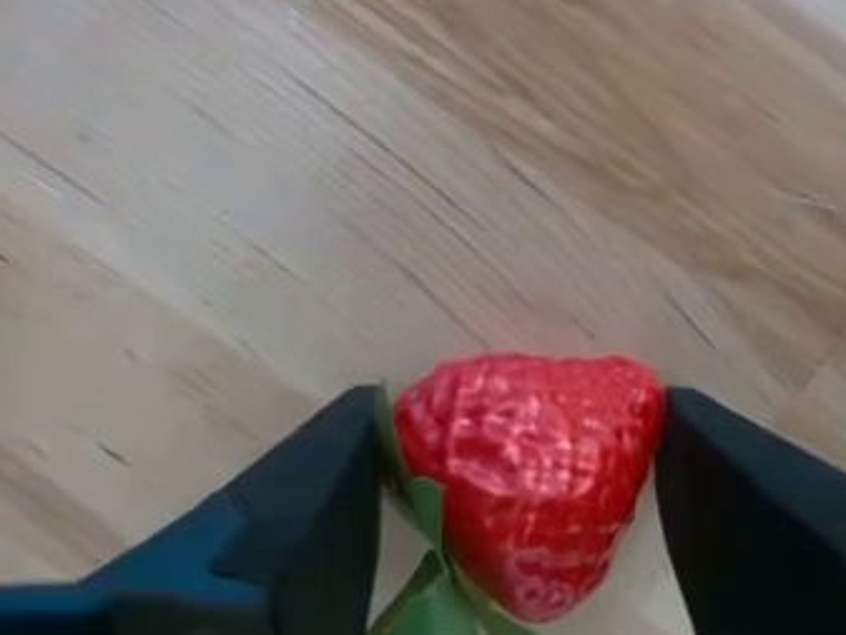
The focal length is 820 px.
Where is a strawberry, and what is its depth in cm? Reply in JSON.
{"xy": [530, 430], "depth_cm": 9.3}
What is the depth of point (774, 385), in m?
0.11
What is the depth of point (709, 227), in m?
0.10
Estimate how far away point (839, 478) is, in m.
0.08
